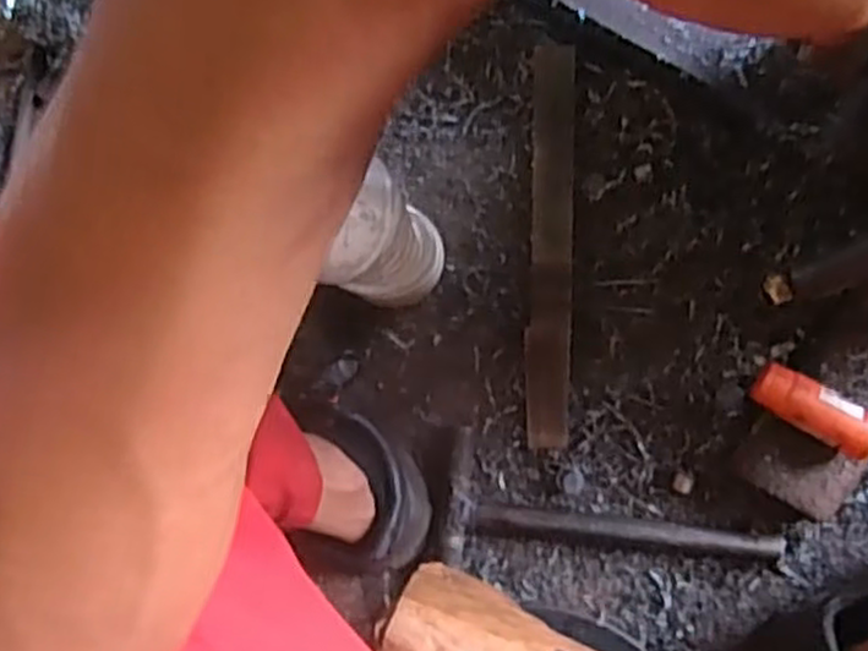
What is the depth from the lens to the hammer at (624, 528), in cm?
70.5
